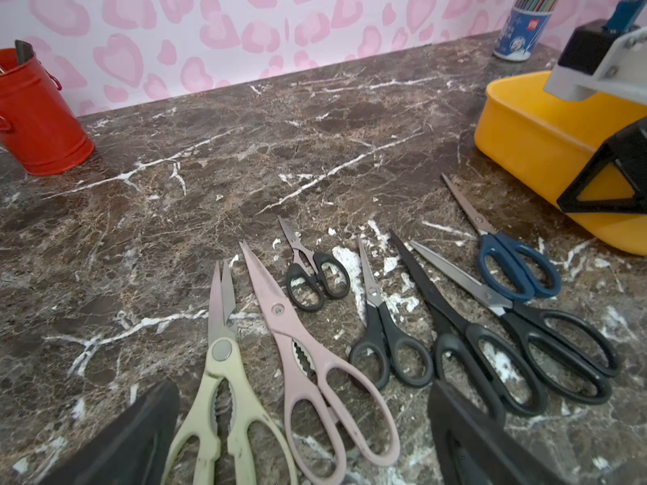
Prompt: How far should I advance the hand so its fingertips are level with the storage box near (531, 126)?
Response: About 23.9 cm.

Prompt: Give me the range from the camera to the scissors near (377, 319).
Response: About 23.0 cm.

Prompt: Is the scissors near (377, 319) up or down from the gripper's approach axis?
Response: Down.

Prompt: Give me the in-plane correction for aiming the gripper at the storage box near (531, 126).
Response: 23.9 cm to the right; 6.1 cm up.

